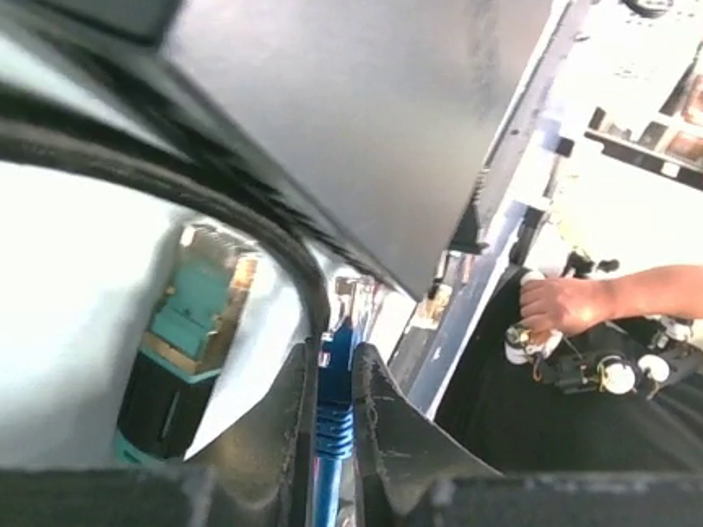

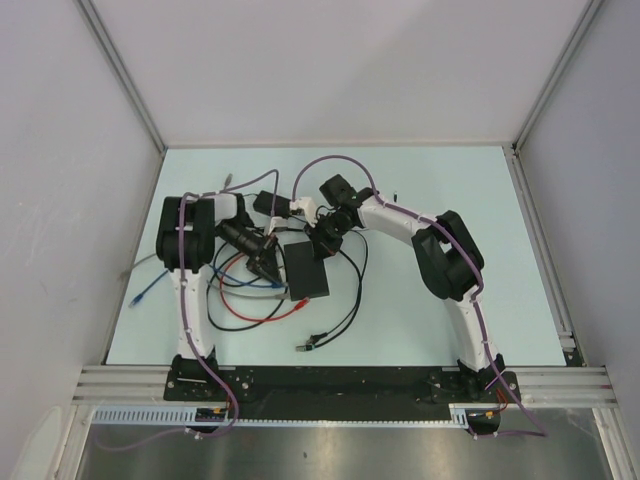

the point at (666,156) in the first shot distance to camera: 4131 millimeters
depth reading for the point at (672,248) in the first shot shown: 4120 millimeters
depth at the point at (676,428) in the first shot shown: 896 millimeters
